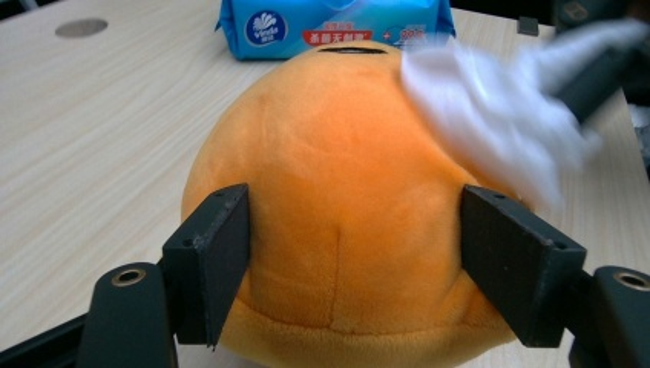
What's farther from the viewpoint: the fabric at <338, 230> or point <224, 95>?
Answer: Point <224, 95>.
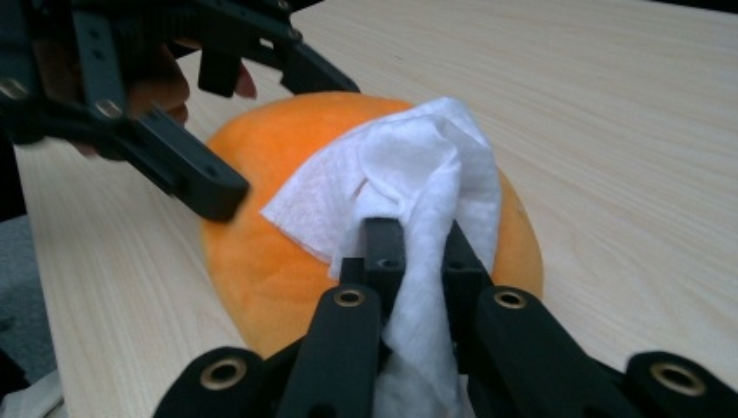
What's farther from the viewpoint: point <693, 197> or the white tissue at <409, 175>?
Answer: Point <693, 197>.
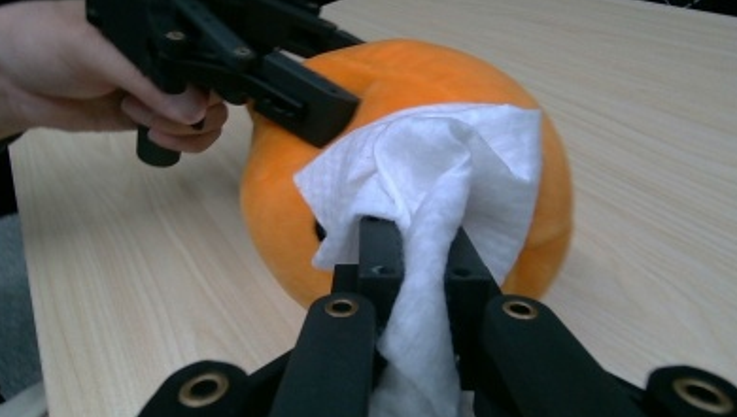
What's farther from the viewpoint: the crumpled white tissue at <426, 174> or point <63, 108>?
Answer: Point <63, 108>.
